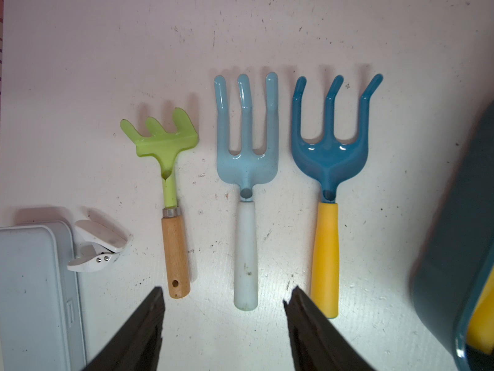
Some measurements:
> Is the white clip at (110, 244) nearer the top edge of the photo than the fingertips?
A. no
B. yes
B
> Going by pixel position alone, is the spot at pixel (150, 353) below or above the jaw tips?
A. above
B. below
B
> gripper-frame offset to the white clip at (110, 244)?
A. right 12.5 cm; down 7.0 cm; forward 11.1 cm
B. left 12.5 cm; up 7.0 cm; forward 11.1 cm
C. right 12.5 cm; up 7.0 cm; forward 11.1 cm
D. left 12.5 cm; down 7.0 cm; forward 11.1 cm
D
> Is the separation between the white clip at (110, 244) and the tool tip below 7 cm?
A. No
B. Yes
A
